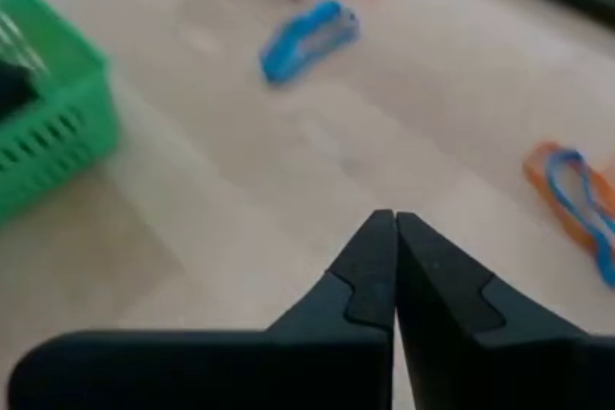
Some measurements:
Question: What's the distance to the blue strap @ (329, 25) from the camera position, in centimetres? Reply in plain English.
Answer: I'd say 33.4 cm.

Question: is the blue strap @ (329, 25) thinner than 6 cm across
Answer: yep

